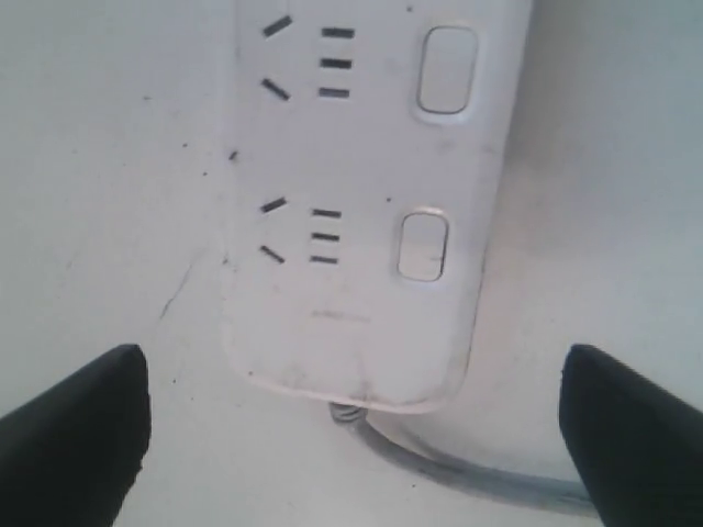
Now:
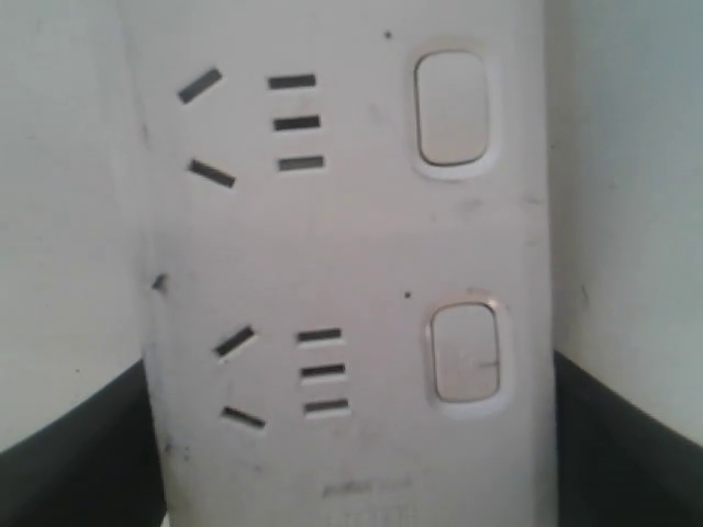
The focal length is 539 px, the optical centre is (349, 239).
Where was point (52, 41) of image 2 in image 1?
out of view
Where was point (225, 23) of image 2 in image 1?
out of view
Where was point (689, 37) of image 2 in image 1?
out of view
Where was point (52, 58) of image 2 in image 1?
out of view
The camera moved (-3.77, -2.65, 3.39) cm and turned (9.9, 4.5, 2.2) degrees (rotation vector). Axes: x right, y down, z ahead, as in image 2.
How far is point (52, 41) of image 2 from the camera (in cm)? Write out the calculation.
In image 1: out of view, so can't triangulate
Depth ≈ 13.1 cm
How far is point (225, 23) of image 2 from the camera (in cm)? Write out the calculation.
In image 1: out of view, so can't triangulate
Depth ≈ 7.3 cm
